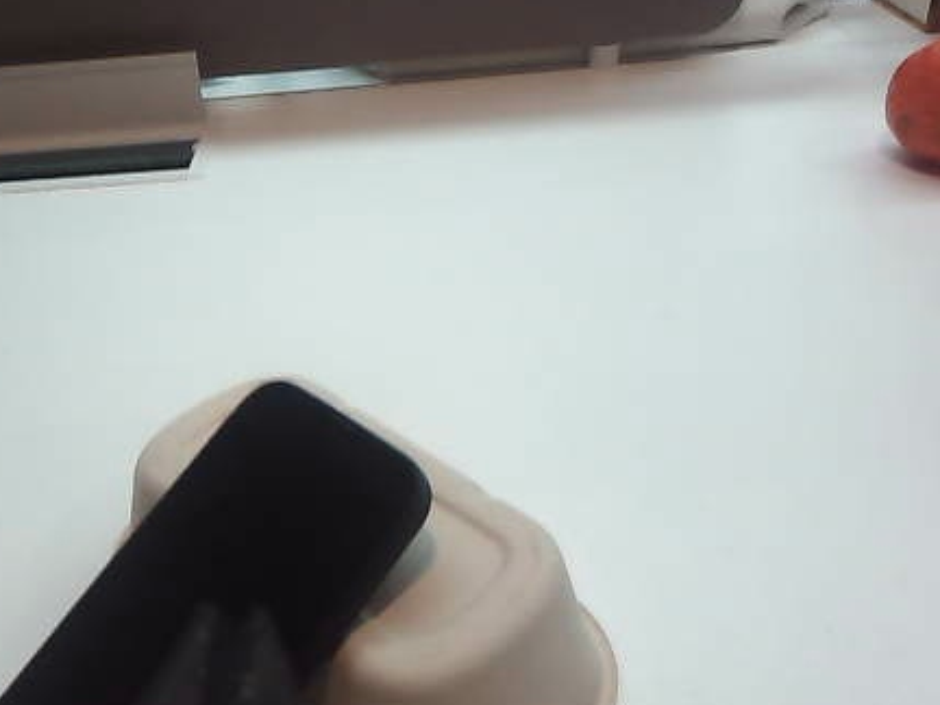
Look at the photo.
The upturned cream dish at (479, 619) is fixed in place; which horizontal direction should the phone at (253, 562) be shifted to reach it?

right

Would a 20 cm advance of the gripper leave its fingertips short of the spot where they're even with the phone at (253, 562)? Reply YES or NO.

NO

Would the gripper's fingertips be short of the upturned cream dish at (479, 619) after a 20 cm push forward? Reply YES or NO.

NO

